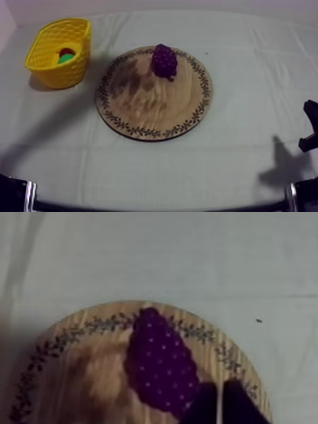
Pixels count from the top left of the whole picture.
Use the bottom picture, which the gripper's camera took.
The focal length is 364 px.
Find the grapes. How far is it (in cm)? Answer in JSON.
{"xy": [161, 359], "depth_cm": 42.9}
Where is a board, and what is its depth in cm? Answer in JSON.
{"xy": [76, 402], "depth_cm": 40.5}
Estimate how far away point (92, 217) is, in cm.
49.3
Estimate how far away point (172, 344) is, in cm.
44.2
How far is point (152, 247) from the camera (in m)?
0.51
